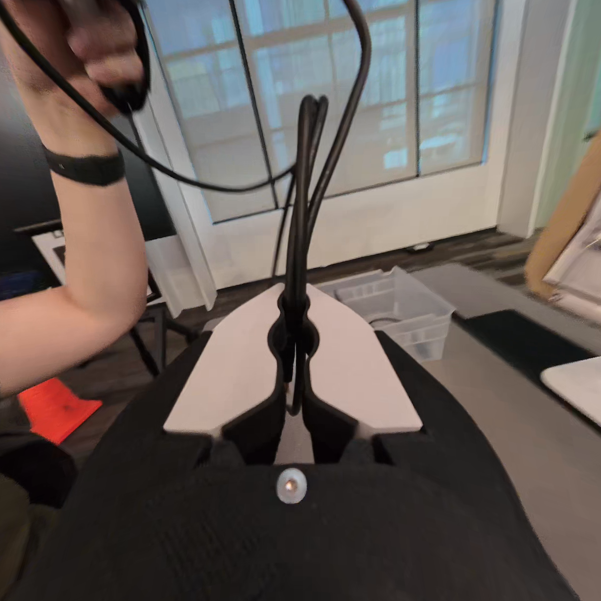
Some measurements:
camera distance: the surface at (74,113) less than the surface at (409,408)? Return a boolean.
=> False
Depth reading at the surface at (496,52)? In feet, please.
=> Roughly 8.1 feet.
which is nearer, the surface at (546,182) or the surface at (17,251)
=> The surface at (17,251), I think.
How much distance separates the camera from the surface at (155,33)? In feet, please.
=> Around 7.1 feet.
